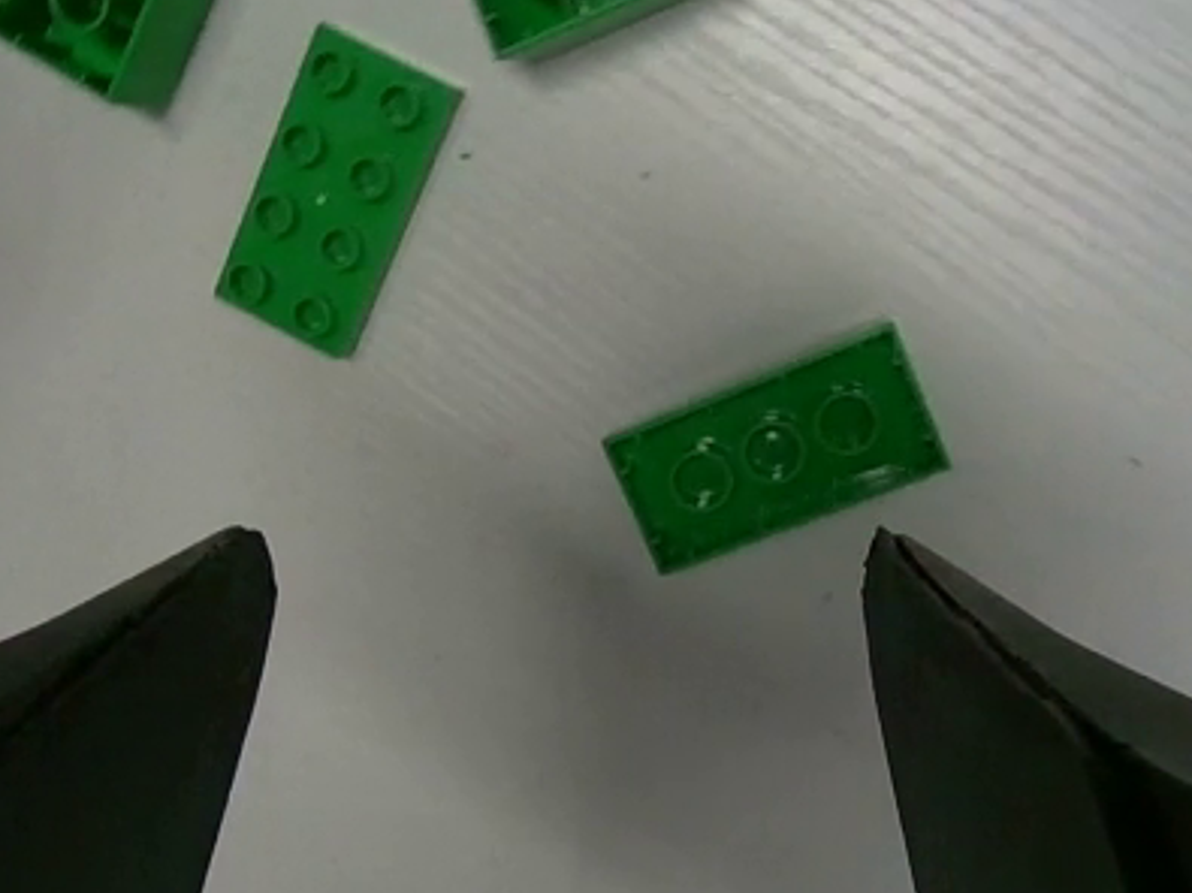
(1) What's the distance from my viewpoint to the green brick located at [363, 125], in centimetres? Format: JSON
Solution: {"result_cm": 24.4}
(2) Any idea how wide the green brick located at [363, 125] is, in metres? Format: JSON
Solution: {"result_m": 0.033}
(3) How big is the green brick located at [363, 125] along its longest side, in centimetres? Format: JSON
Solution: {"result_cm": 6.1}
